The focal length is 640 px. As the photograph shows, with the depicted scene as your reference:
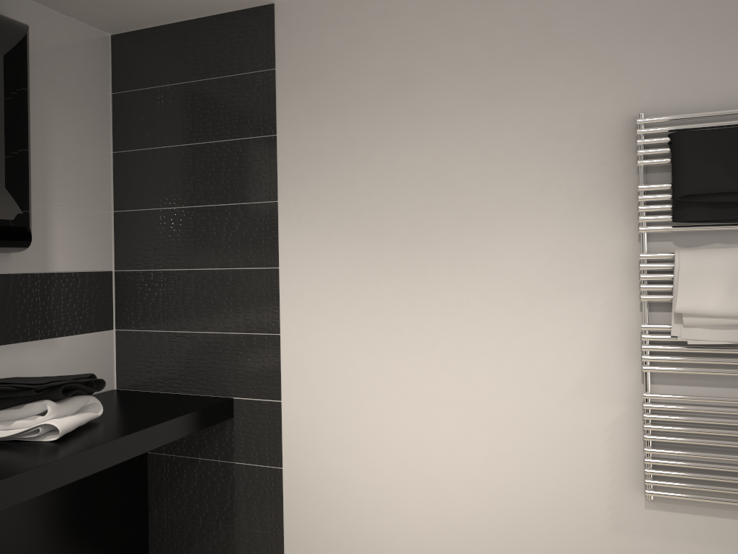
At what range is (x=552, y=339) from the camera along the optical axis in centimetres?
227

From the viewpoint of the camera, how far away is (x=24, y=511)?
7.69 feet

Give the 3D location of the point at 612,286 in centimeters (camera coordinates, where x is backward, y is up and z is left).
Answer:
(-220, -10, -84)

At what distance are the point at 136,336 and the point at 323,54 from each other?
60.5 inches

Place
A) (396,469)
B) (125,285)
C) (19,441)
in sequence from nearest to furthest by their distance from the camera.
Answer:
(19,441) → (396,469) → (125,285)

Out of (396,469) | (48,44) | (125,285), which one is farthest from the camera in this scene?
(125,285)

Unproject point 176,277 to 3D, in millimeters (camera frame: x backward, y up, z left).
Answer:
(-2885, -96, 867)

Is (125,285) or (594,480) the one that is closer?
(594,480)

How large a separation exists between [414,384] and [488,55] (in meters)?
1.27

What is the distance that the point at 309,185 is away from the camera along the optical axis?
2639 mm

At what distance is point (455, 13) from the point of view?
7.91 ft

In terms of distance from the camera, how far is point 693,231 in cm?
207

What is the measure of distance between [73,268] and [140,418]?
809 mm

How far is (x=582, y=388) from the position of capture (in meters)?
2.23

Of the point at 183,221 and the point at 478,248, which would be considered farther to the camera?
the point at 183,221

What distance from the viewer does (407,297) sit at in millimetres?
2476

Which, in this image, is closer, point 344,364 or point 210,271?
point 344,364

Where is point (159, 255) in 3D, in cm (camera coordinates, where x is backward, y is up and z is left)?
(-292, 0, 96)

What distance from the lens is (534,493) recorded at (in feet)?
7.53

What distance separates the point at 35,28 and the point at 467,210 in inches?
76.1

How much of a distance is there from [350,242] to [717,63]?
1.42 metres

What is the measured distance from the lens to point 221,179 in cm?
280

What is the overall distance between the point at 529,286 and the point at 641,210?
0.46 meters
